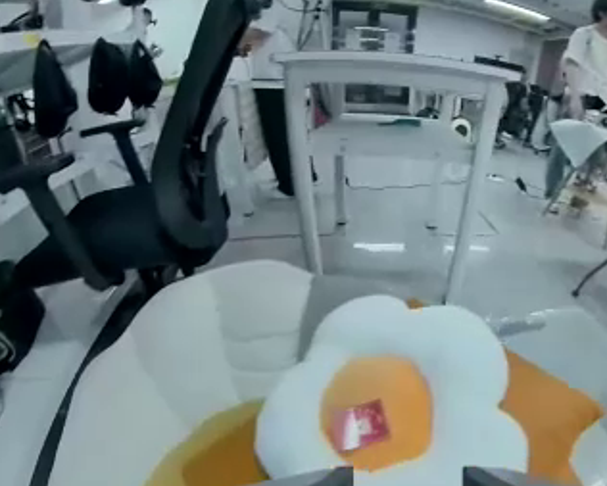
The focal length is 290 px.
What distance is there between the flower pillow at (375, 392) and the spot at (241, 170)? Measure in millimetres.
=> Around 1785 millimeters
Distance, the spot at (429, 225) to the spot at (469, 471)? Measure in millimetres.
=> Around 1645 millimeters
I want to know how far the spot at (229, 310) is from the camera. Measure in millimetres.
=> Around 729 millimeters
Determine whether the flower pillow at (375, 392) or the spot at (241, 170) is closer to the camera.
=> The flower pillow at (375, 392)
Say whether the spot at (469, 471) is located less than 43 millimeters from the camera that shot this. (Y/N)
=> N
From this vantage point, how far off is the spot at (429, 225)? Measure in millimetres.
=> Around 1574 millimeters
